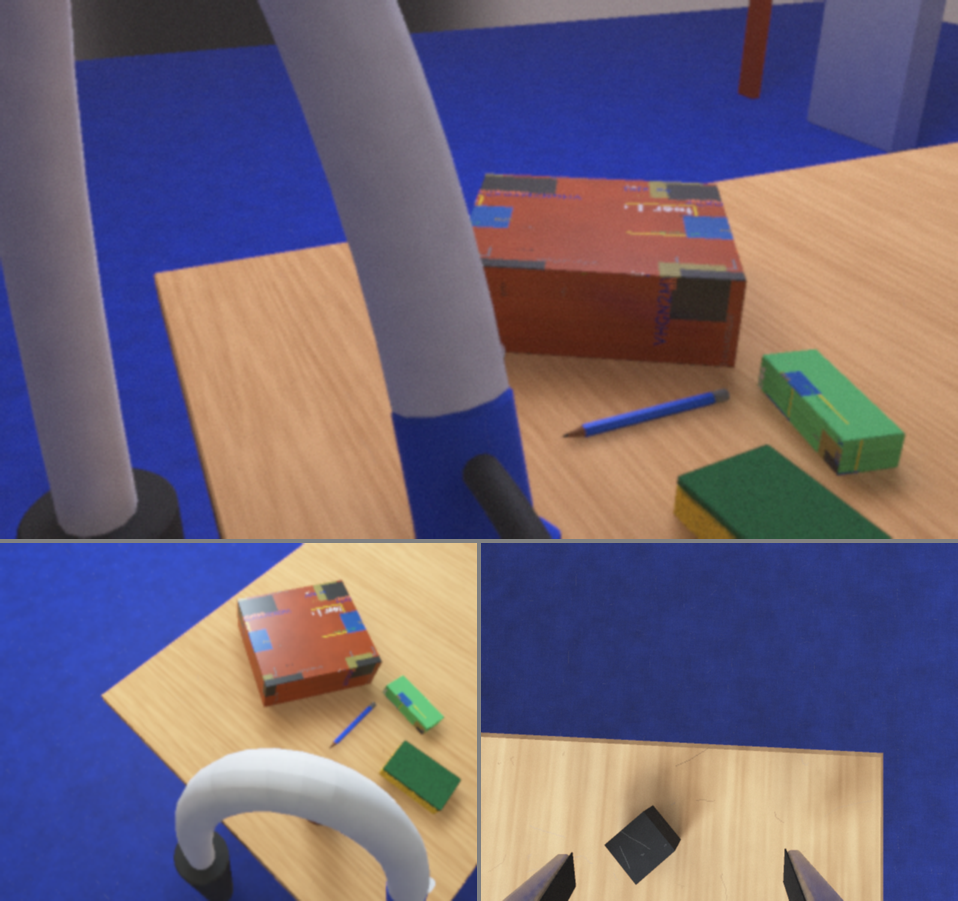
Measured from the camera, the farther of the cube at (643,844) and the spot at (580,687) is the spot at (580,687).
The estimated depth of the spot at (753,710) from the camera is 31.5 in.
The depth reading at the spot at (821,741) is 31.2 in.
